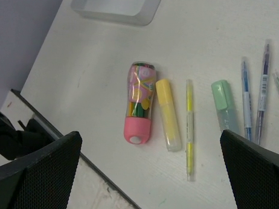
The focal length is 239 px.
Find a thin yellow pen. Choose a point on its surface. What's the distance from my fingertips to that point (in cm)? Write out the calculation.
Where the fingertips would meet: pixel (151, 130), depth ≈ 14.9 cm
Thin yellow pen: pixel (189, 128), depth ≈ 35.1 cm
Forward = object depth - fingertip depth = 35.1 - 14.9 = 20.2 cm
Right of the fingertips ≈ 5.5 cm
Down from the fingertips ≈ 2.1 cm
Straight-line distance = √(forward² + right² + down²) = √(20.2² + 5.5² + 2.1²) = 21.0 cm
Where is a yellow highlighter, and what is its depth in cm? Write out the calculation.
Pixel: (168, 113)
Edges: (161, 79), (175, 151)
Apparent span = √((175 - 161)² + (151 - 79)²) = 73 px
Real span ≈ 11.6 cm
Depth = focal length · real span / apparent span = 239 · 11.6 / 73 = 38.0 cm
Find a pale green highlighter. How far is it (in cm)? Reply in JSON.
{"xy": [223, 104], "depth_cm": 32.7}
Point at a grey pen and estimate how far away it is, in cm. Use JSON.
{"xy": [262, 95], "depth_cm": 30.0}
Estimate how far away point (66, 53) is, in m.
0.62
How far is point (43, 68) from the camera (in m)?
0.67
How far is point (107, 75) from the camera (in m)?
0.50
